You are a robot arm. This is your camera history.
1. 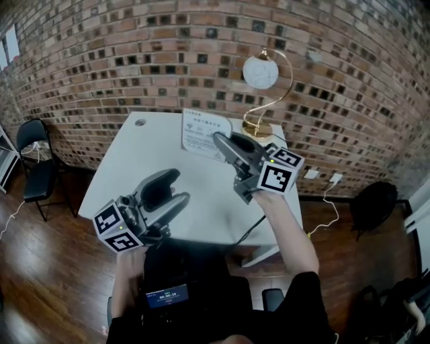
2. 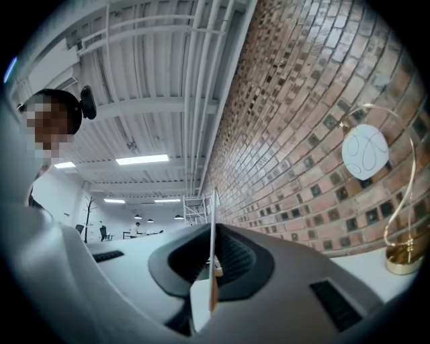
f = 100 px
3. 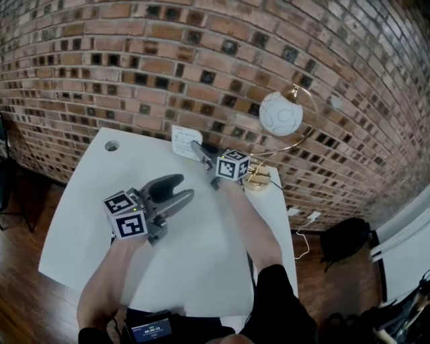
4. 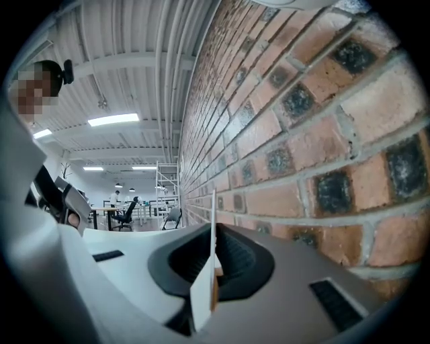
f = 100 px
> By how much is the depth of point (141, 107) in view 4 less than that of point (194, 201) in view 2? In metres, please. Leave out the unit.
1.45
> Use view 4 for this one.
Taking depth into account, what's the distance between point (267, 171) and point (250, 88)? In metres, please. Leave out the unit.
0.18
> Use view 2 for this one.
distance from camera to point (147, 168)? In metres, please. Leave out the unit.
2.53
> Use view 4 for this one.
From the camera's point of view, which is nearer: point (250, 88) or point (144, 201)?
point (250, 88)
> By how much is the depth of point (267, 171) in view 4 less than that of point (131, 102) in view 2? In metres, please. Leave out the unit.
1.05
